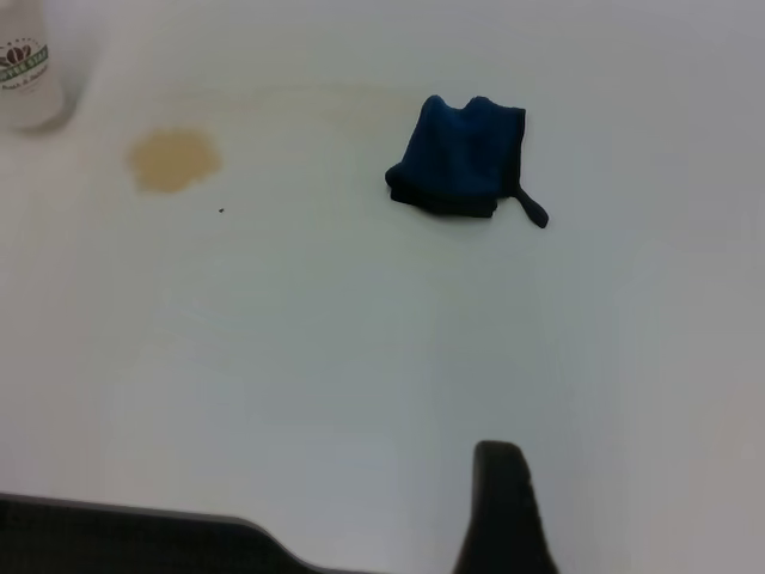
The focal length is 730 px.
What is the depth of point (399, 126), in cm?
64.4
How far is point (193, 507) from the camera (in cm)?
47.0
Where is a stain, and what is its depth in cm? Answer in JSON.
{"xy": [175, 157], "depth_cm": 62.7}
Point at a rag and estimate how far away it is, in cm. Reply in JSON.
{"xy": [461, 166], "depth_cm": 60.3}
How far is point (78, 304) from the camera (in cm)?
55.1
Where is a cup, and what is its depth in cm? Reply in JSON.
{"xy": [24, 72], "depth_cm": 58.4}
